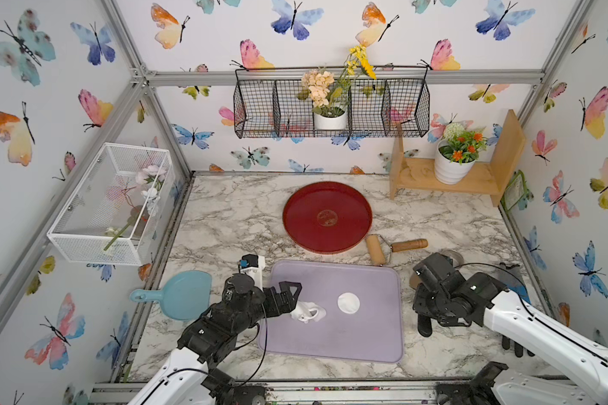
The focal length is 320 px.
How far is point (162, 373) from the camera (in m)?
0.513
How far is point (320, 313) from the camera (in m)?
0.860
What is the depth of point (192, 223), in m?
1.088
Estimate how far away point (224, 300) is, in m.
0.601
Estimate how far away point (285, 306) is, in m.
0.716
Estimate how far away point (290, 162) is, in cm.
123.1
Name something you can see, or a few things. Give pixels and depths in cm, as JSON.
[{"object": "teal plastic scoop", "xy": [182, 295], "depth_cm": 92.1}, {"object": "wooden shelf", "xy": [418, 175], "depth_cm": 113.0}, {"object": "white ribbed flower pot", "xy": [447, 172], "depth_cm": 105.9}, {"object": "pink artificial flower stem", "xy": [154, 174], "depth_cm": 77.2}, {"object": "red round tray", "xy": [326, 217], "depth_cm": 110.5}]
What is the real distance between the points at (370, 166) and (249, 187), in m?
0.464
